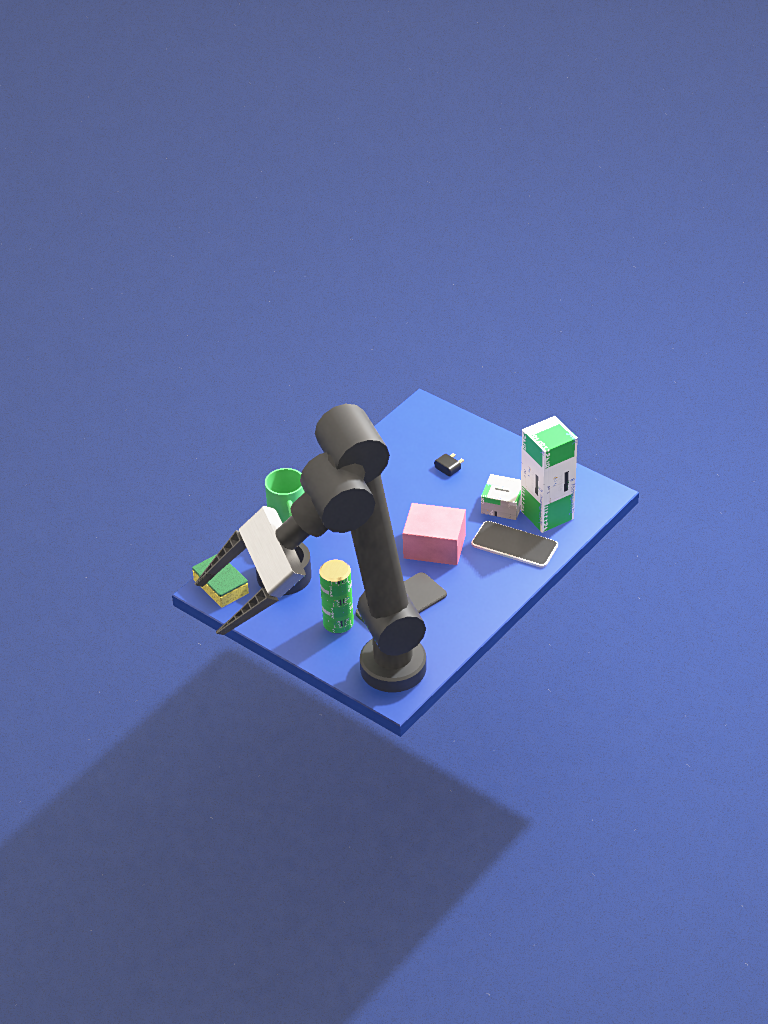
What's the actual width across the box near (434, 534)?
Just about 0.11 meters.

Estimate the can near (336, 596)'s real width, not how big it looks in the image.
Probably around 0.05 meters.

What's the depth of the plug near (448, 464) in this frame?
3.83 meters from the camera.

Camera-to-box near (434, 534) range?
The depth is 3.63 meters.

